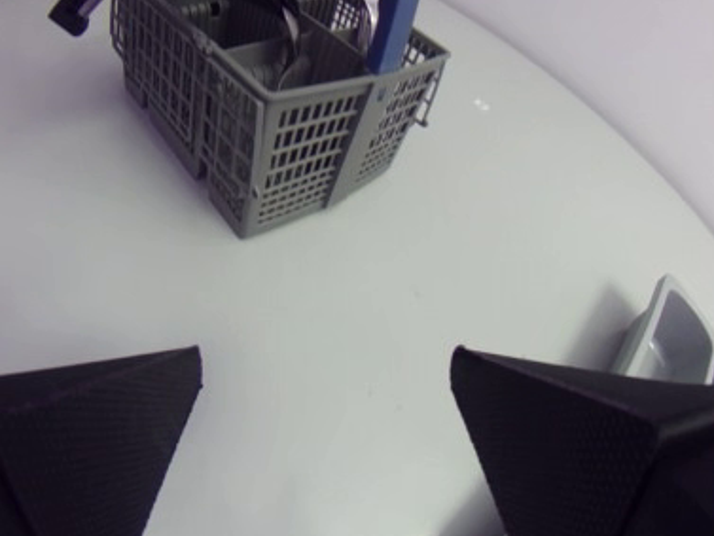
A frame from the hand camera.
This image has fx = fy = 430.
range to the organizer at (x=673, y=338) (meters): 0.314
the basket at (x=283, y=127) observed depth (meters): 0.200
the spot at (x=349, y=324) depth estimate (meters): 0.262
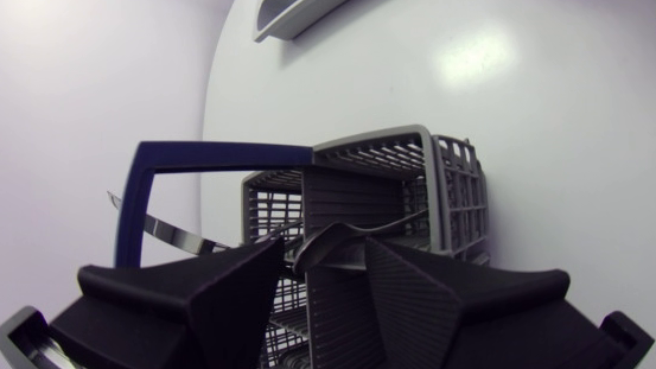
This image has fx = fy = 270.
range to the spot at (x=210, y=230) (meters): 0.547
the metal utensil at (x=329, y=243) observed depth (meters): 0.141
the spot at (x=524, y=339) depth estimate (meters): 0.033
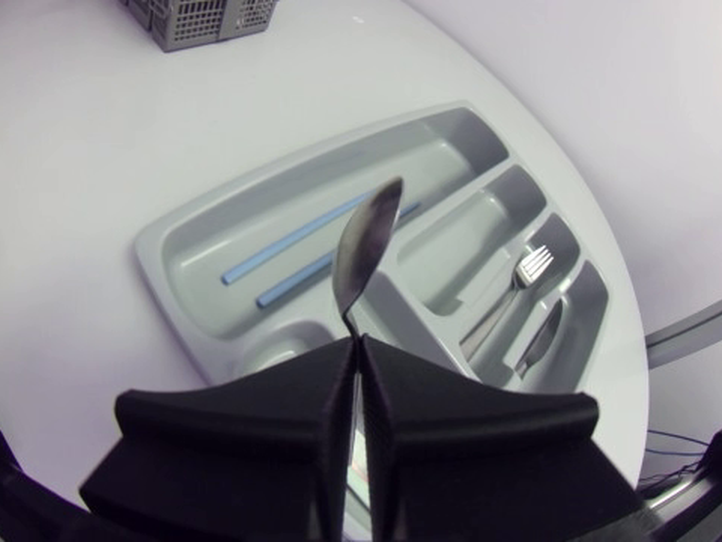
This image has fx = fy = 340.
range to the organizer at (x=182, y=249) (meters): 0.193
the spot at (x=125, y=357) observed depth (meters): 0.163
the spot at (x=609, y=60) depth estimate (meters): 0.434
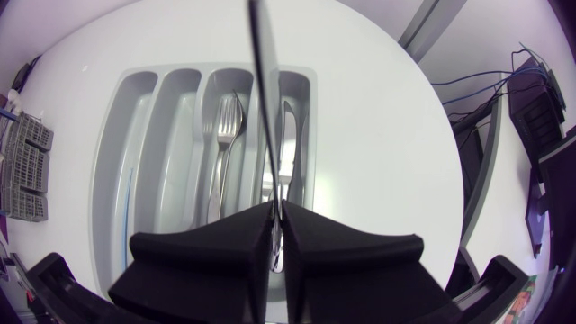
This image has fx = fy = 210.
range to the organizer at (x=135, y=180) (meters): 0.188
the spot at (x=236, y=119) observed depth (meters): 0.259
the spot at (x=179, y=171) depth estimate (meters): 0.245
